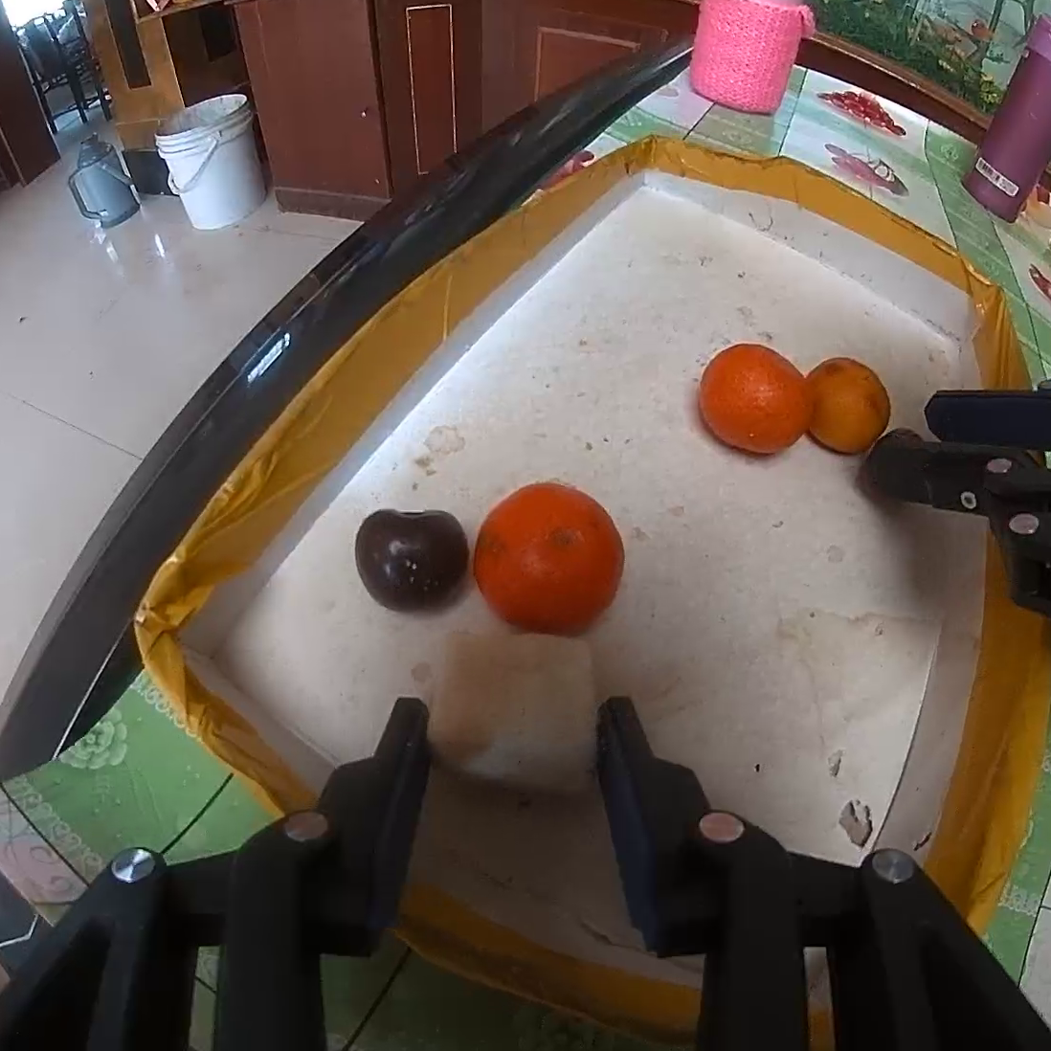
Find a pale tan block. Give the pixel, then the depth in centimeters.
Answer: (x=515, y=713), 10.6 centimetres
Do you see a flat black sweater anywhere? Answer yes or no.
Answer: No
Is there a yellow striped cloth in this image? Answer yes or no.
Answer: No
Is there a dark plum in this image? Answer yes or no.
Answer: Yes
